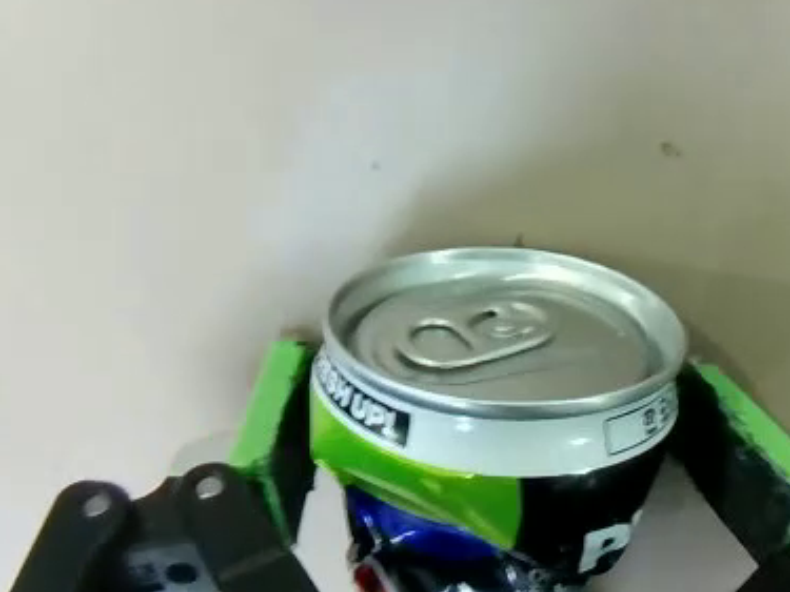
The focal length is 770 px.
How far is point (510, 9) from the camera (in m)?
0.134
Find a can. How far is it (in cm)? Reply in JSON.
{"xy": [494, 409], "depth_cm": 9.7}
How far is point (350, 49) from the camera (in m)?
0.141
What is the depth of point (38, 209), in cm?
16.3
